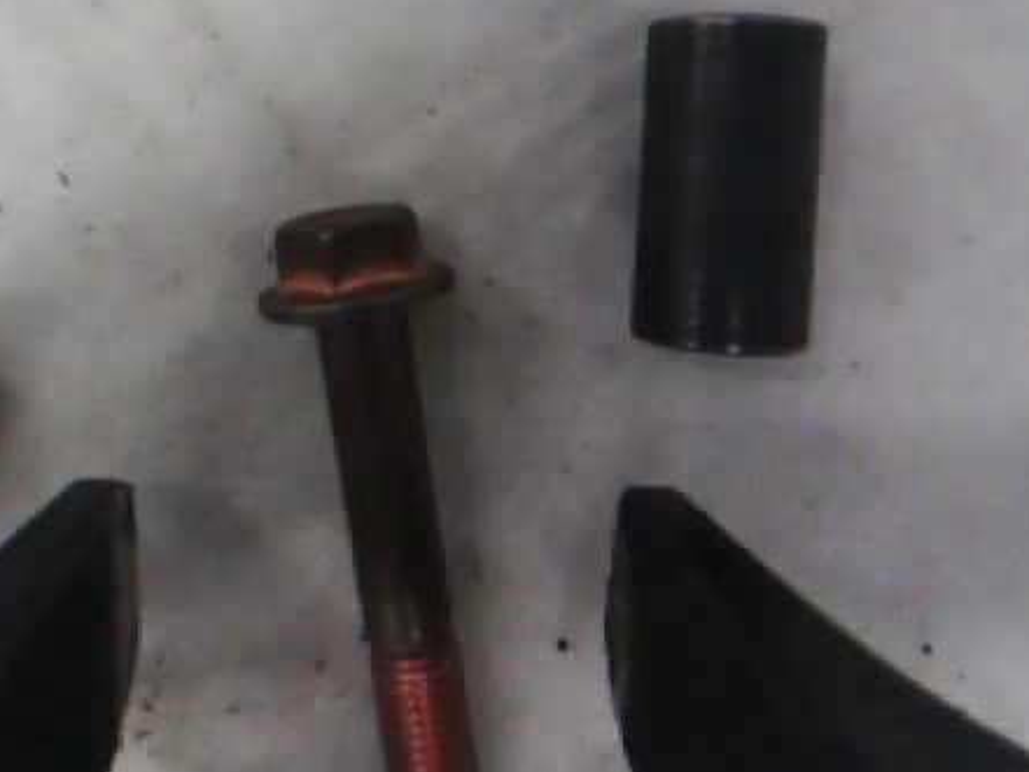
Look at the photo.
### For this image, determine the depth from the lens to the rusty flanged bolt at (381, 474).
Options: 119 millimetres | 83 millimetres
119 millimetres

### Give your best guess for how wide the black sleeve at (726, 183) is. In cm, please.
1.7 centimetres

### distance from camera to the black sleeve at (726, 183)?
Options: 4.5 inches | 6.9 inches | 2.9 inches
4.5 inches

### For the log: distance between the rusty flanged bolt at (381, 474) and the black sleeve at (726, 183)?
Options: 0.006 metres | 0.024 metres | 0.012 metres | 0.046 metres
0.046 metres

